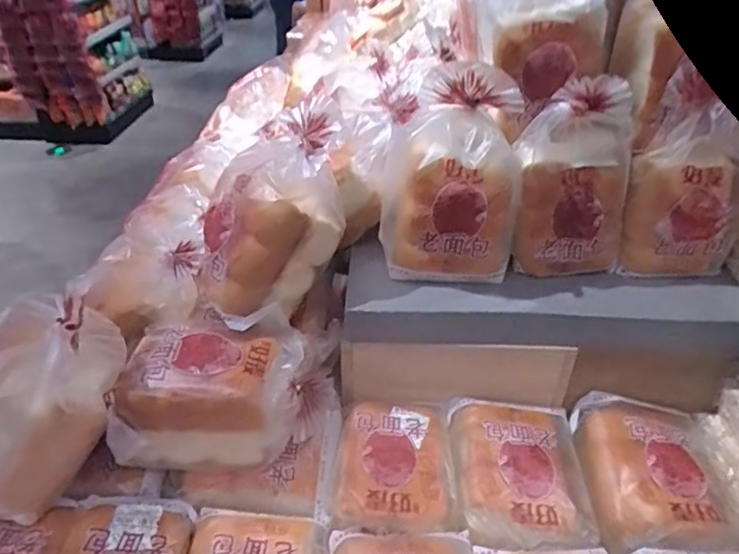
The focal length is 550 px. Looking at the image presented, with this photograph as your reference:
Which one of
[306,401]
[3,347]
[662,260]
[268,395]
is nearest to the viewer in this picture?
[3,347]

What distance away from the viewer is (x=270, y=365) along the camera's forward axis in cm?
62.6

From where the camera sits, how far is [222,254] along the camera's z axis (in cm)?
63.1

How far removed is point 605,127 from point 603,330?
249 millimetres

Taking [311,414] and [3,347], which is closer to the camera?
[3,347]

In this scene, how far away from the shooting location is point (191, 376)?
1.921 feet

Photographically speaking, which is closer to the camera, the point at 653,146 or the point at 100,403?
the point at 100,403

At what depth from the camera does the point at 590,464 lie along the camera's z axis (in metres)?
0.681

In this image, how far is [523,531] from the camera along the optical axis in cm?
58.9

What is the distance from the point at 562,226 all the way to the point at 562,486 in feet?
1.022

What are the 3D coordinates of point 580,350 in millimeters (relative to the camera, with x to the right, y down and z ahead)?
(265, 92, 692)

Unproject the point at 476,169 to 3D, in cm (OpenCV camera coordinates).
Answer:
(11.9, -12.0, 61.2)

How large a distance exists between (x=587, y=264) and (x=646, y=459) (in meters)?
0.247

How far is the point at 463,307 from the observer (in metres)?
0.681

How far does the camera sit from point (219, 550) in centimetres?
55.2

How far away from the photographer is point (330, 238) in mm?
667

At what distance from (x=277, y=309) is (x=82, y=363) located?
21.6 cm

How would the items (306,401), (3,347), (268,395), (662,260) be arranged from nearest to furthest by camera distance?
(3,347) < (268,395) < (306,401) < (662,260)

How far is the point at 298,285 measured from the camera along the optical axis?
67.4 centimetres

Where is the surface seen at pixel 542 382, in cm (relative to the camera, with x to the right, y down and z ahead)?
(22.6, 13.7, 71.9)

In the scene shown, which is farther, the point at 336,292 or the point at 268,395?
the point at 336,292

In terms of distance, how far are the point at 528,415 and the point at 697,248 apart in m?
0.304

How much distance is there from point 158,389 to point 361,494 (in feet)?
0.820
